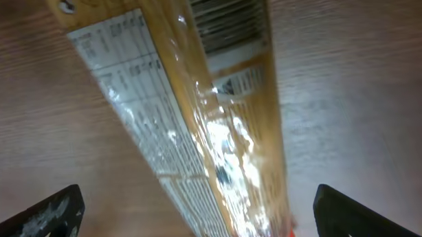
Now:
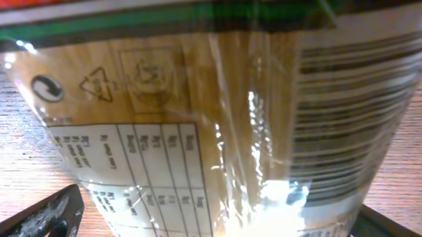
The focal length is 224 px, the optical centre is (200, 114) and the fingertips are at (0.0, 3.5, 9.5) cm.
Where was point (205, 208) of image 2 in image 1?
[162, 68]
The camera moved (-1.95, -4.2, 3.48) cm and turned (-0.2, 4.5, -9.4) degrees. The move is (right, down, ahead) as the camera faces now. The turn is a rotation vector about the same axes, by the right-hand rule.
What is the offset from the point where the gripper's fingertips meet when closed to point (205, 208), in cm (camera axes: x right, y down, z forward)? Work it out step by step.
In image 1: (162, 68)
Lens distortion: small
With the camera's turn undone = (162, 68) rotated by (0.2, -4.5, 9.4) degrees = (152, 59)
Parallax in y = 59 − 208 = -149 px
Pixels from centre = 59 − 114 = -55 px
Depth = (focal length × move down − pixels from centre × move ahead) ÷ parallax = (224 × (-4.2) − (-55) × 3.48) ÷ (-149) = (-940.8 − (-191.4)) ÷ (-149) = -749.4 ÷ (-149) = 5.0 cm
Right of the camera = (x − centre x) × depth ÷ focal length = (205 − 200) × 5.0 ÷ 224 = 0.1 cm
Down from the camera = (y − centre y) × depth ÷ focal length = (208 − 114) × 5.0 ÷ 224 = 2.1 cm
Offset = (right, down, depth) − fingertips = (0.1, 2.1, 5.0) − (0.0, 3.5, 9.5) = (0.1, -1.4, -4.5) cm
If I closed now, would that point be between the fingertips? no
